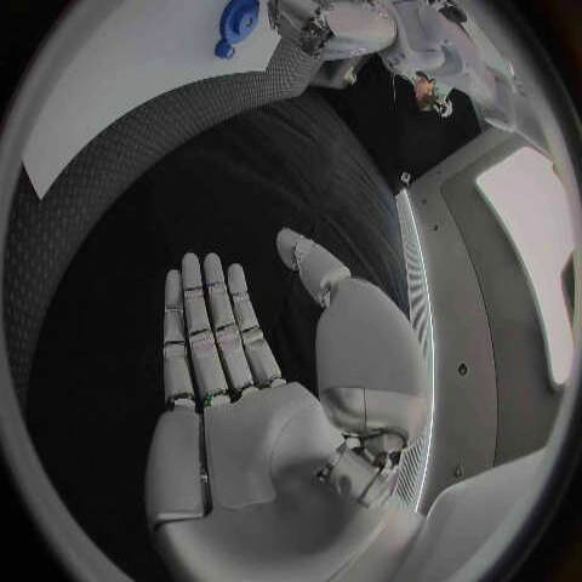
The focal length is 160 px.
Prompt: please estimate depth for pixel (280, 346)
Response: Close to 61.5 centimetres.

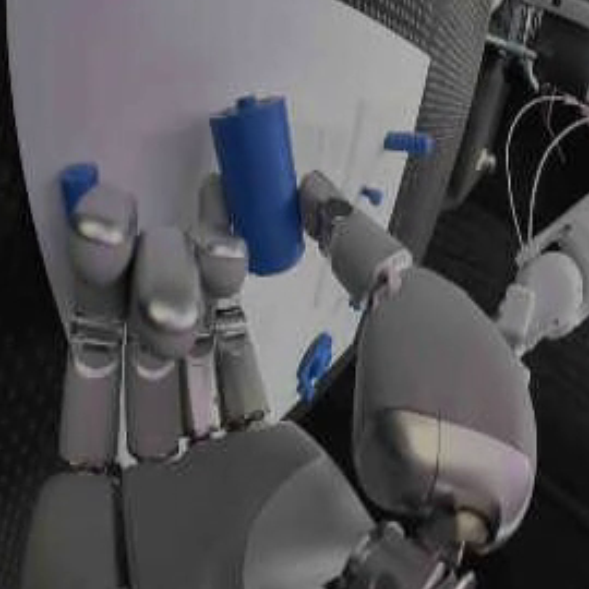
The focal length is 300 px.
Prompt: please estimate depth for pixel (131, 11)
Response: Close to 7.7 centimetres.

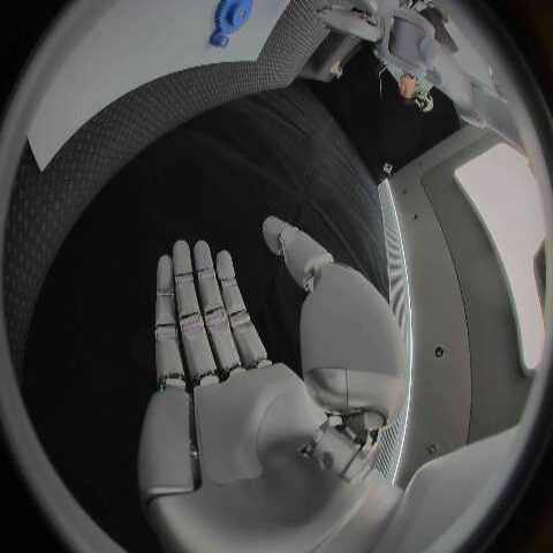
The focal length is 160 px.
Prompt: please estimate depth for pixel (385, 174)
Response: Close to 233.0 centimetres.

